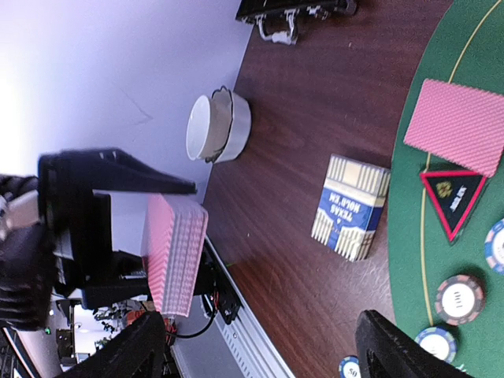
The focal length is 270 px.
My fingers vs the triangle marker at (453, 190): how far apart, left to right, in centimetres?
About 14.8 centimetres right.

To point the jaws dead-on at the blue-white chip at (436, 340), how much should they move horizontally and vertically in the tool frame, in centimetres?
It's 14.4 centimetres right and 8.9 centimetres down in the gripper's frame.

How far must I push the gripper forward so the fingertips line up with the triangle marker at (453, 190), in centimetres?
The triangle marker at (453, 190): 8.7 centimetres.

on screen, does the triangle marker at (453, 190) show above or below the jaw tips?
In the camera image, the triangle marker at (453, 190) is above the jaw tips.

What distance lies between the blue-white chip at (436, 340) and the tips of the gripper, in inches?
Close to 6.8 inches.

